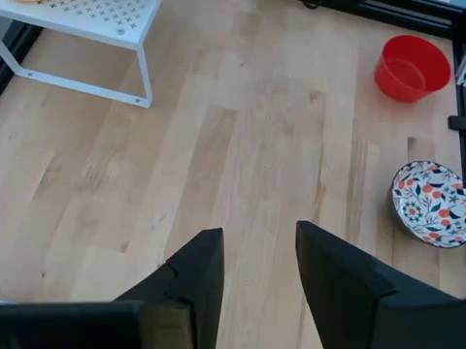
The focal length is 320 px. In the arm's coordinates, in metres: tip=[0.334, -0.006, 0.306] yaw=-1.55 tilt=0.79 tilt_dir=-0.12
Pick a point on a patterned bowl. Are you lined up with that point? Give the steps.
Patterned bowl: pixel (433, 200)
Where the gripper would land, going straight down: (202, 296)
Gap right in the image ≈ 0.327 m
Gap up in the image ≈ 0.130 m
Image right, in the arm's axes = (cos(yaw), sin(yaw)) = (cos(-1.55), sin(-1.55)) = (0.021, -1.000)
Image up, in the arm's axes = (-sin(yaw), cos(yaw)) = (1.000, 0.021)
Move = gap right × image right + gap up × image up = 0.327 × (0.021, -1.000) + 0.130 × (1.000, 0.021) = (0.137, -0.324) m
Target = tip + move = (0.334, -0.006) + (0.137, -0.324) = (0.471, -0.330) m
Distance to move = √(0.137² + (-0.324)²) = 0.352 m
Lined up (within 0.02 m)? 0.352 ≥ 0.02, so no
